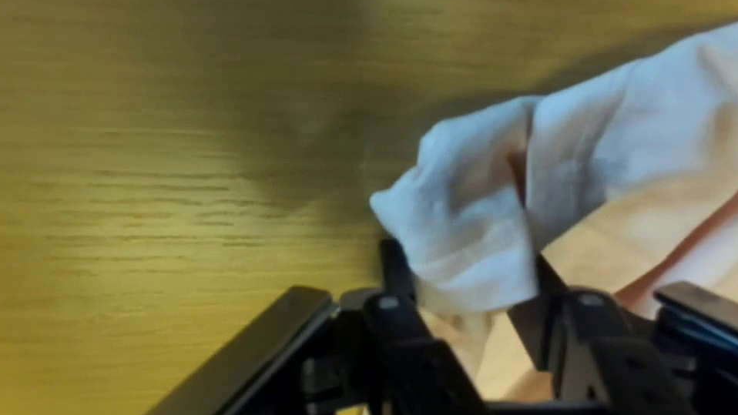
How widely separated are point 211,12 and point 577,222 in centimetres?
11.0

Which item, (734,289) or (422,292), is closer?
(422,292)

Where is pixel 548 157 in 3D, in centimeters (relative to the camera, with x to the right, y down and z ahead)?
(4.8, -1.3, 15.0)

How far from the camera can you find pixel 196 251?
0.534 feet

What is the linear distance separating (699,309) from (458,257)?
0.055 metres

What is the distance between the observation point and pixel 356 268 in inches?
6.89

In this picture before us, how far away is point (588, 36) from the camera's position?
14.9 cm

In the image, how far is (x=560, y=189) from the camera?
0.155m

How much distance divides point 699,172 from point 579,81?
3.8 centimetres

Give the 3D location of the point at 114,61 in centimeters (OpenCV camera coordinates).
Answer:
(-6.0, -3.4, 13.3)

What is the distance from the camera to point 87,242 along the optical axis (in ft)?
0.511

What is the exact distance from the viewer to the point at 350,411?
9.2cm

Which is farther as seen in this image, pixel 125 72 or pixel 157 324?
pixel 157 324

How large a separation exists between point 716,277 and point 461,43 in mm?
109

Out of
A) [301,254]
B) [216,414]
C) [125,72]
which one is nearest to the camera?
[216,414]

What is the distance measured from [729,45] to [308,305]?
120 millimetres

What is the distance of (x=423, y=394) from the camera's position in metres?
0.087

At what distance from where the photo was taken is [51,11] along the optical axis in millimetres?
125

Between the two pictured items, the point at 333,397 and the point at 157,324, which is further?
the point at 157,324

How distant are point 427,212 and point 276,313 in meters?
0.049

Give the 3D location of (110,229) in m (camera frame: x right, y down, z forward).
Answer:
(-0.071, 0.006, 0.155)

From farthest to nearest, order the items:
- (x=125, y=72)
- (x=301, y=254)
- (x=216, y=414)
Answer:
(x=301, y=254), (x=125, y=72), (x=216, y=414)

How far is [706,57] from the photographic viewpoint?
14.0 centimetres
